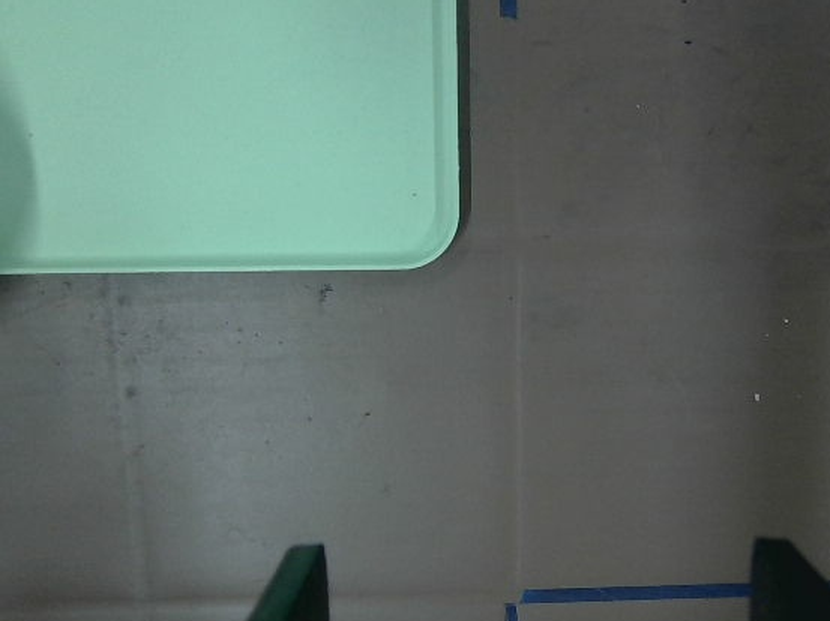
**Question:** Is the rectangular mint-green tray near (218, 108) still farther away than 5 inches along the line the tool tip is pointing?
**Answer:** Yes.

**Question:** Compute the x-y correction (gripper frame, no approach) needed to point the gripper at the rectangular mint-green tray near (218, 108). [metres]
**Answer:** left by 0.171; up by 0.147

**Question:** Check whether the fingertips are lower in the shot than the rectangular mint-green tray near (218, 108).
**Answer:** Yes.

